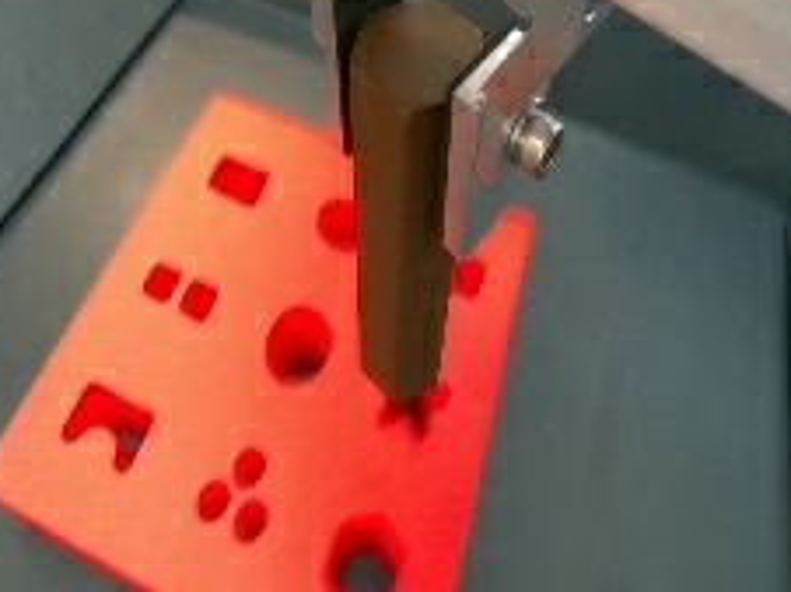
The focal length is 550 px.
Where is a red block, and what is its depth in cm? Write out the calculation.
Pixel: (208, 432)
Edge pixels: (107, 271), (475, 489)
Apparent span = sqrt((475 - 107)**2 + (489 - 271)**2) = 428 px
True span ~ 22.6 cm
Distance = focal length * true span / apparent span = 550 * 22.6 / 428 = 29.0 cm
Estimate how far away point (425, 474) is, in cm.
27.5
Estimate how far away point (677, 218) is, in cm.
41.8
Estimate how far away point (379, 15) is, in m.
0.13
